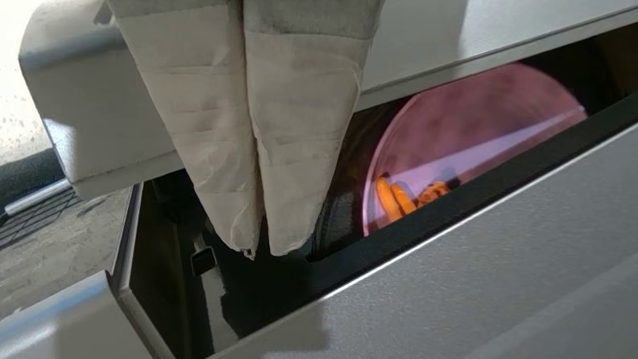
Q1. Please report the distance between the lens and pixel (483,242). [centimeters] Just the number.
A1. 14.1

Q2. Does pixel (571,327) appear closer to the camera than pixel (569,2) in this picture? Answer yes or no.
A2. No

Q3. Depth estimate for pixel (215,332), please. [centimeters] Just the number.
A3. 13.3

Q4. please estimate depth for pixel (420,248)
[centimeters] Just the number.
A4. 13.6

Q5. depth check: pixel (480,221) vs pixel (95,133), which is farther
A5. pixel (480,221)

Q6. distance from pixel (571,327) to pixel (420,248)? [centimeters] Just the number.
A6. 6.2

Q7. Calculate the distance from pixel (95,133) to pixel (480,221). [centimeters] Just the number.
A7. 9.9

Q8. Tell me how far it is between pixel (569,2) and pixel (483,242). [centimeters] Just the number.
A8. 6.6

